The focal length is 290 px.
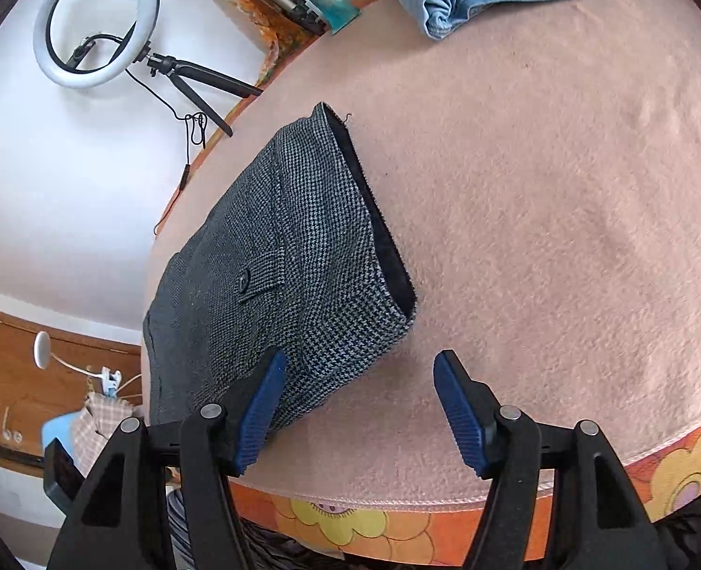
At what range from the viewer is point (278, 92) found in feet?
1.119

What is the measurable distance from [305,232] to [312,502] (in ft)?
0.602

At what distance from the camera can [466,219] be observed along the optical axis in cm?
14.0

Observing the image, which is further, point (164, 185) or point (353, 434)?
point (164, 185)

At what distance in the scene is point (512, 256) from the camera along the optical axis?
0.121m

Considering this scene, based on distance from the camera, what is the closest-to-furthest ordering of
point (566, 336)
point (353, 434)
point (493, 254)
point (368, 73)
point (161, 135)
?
1. point (566, 336)
2. point (493, 254)
3. point (353, 434)
4. point (368, 73)
5. point (161, 135)

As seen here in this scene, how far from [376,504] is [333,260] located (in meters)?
0.141

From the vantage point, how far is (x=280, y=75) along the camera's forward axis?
36.1 centimetres

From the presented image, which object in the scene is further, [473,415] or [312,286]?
[312,286]

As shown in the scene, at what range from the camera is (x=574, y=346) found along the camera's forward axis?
3.75 inches

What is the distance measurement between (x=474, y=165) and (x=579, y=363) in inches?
4.47

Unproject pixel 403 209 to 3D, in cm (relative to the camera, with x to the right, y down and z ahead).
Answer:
(3.1, -4.4, 16.6)

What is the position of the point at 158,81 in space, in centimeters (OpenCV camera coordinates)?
(-37.0, -38.3, 36.6)

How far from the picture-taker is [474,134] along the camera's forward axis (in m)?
0.144

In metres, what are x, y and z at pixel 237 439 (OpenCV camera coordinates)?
(-0.031, 0.042, 0.068)

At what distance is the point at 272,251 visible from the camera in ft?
0.592

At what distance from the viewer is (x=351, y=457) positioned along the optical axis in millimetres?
153

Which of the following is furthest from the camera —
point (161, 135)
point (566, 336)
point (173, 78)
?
point (161, 135)

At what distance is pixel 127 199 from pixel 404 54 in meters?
0.777

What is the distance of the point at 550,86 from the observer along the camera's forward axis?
0.373 feet

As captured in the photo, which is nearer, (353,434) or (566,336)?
(566,336)

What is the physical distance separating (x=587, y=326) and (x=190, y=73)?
54.2 centimetres

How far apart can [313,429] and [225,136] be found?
48.6cm
